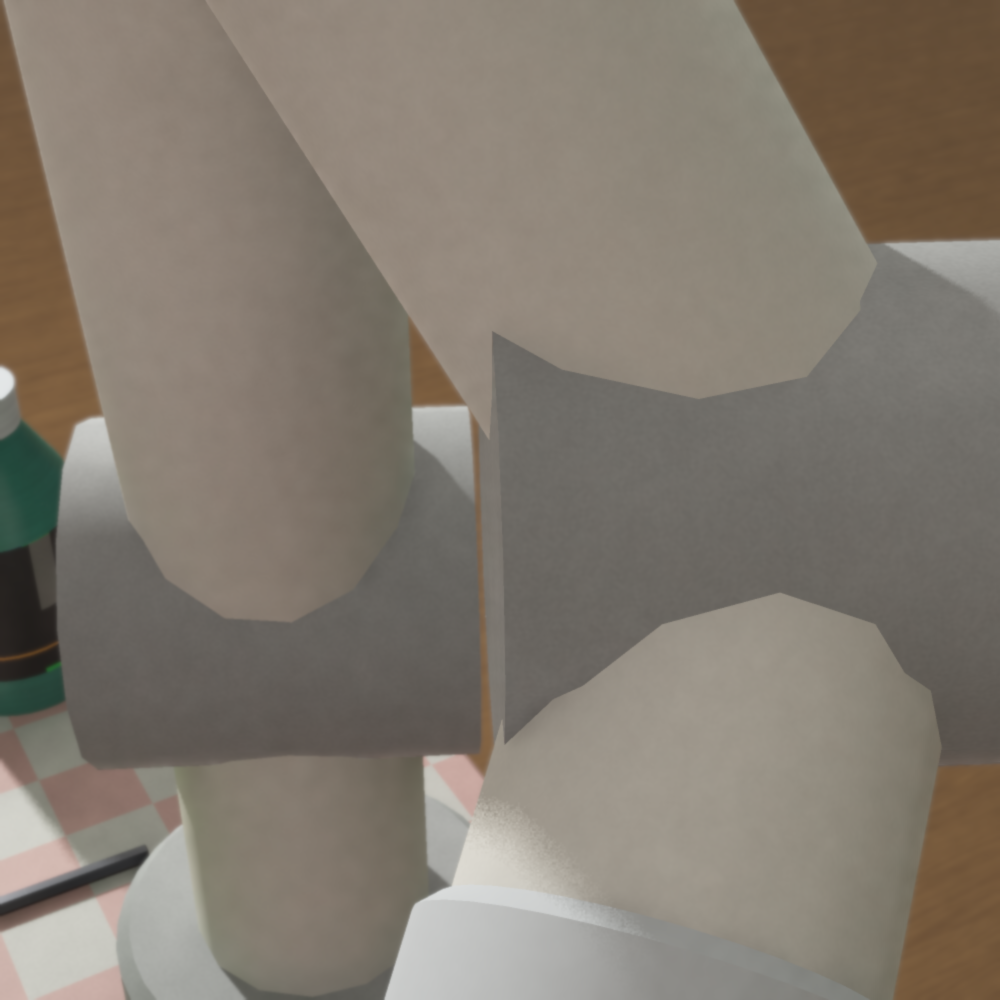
Q1. Depth estimate for pixel column 504, row 787, please. In centimeters, please.
A1. 22.1cm.

Q2. How far off is pixel column 461, row 651 from whoever took this picture in centimeters?
A2. 34.6cm.

Q3. I'm trying to tell which is farther from the camera, pixel column 354, row 939 or pixel column 851, row 763.
A3. Pixel column 354, row 939.

Q4. Please report the distance between the lens and pixel column 260, row 729. In centimeters, please.
A4. 35.5cm.

Q5. For this image, determine the depth of pixel column 226, row 698. In centimeters, please.
A5. 34.7cm.

Q6. Could you check if pixel column 78, row 706 is closer to the camera than 14cm? (Y/N)
A6. N.

Q7. Can you estimate how far pixel column 461, row 651 is from pixel column 354, row 939 in centimeters?
A7. 10.2cm.

